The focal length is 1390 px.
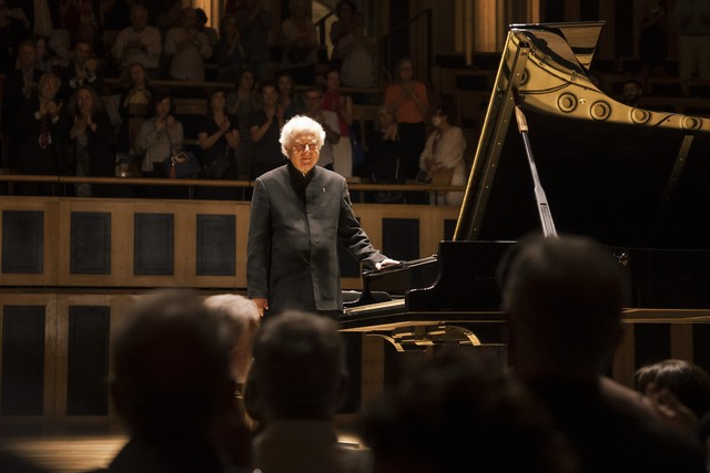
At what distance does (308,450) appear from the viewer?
8.24 feet

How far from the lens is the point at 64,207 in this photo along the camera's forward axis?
1069cm

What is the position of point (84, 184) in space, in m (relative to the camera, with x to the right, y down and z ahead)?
(-2.12, -0.41, 10.87)

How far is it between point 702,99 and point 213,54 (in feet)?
15.4

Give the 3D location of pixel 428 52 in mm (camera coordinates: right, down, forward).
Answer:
(901, -2249, 16994)

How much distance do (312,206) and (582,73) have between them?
5.22 ft

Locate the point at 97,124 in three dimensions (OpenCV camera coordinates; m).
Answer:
(-2.03, -0.88, 10.89)

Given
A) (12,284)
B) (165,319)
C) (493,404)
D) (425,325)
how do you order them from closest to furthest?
(493,404) → (165,319) → (425,325) → (12,284)

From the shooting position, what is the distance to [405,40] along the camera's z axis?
18340 millimetres

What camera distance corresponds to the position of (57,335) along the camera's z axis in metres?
10.6

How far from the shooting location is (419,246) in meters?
11.2

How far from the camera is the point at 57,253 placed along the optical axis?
35.0 ft

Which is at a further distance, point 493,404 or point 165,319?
point 165,319

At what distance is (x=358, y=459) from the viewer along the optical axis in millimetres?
2562

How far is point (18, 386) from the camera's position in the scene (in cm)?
1034

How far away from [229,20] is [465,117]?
259 centimetres

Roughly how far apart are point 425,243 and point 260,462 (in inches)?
340

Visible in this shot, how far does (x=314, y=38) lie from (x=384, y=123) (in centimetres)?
285

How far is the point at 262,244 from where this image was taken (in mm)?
6611

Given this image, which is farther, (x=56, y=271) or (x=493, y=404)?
(x=56, y=271)

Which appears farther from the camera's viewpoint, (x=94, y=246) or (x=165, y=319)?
(x=94, y=246)

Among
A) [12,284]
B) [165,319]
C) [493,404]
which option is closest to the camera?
[493,404]

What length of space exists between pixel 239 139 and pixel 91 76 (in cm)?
130
